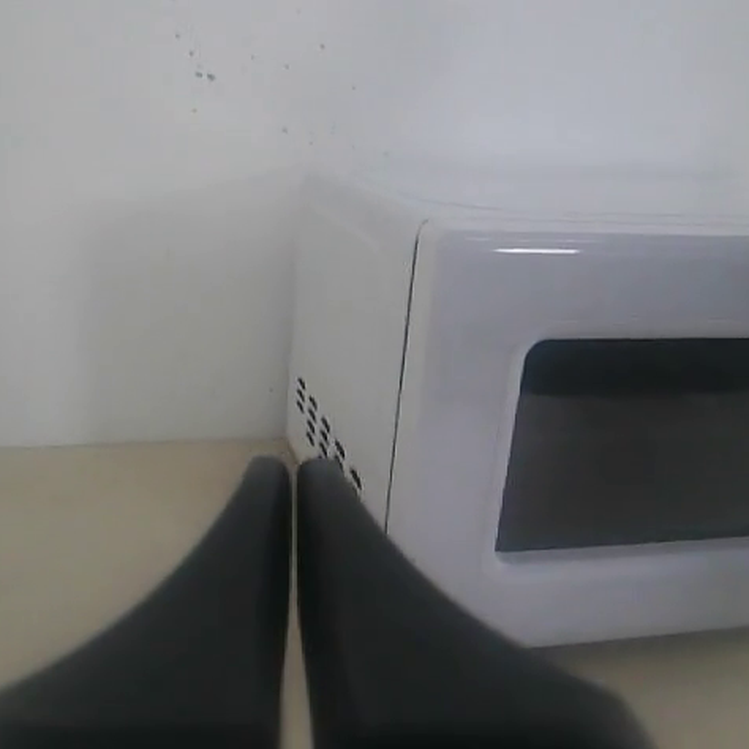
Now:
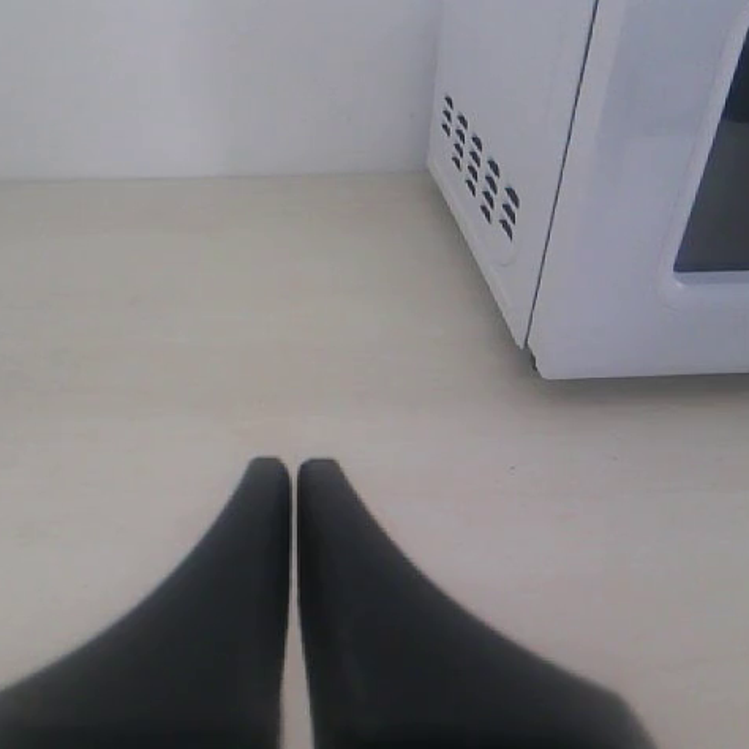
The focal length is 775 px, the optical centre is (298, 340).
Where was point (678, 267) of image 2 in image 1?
[499, 547]
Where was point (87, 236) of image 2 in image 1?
out of view
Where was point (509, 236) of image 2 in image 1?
hidden
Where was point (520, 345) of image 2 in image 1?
hidden
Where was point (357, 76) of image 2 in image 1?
[220, 356]
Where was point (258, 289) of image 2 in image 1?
[118, 566]
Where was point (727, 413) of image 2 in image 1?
hidden
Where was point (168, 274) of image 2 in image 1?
[25, 551]
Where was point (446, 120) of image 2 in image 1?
[300, 399]
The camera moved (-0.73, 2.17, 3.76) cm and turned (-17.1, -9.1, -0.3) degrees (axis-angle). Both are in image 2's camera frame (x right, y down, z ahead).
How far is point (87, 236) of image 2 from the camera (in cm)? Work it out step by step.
In image 1: out of view, so can't triangulate
Depth by eye ≈ 57.8 cm
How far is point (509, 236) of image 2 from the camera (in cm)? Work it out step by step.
In image 1: hidden, so can't triangulate
Depth by eye ≈ 44.8 cm
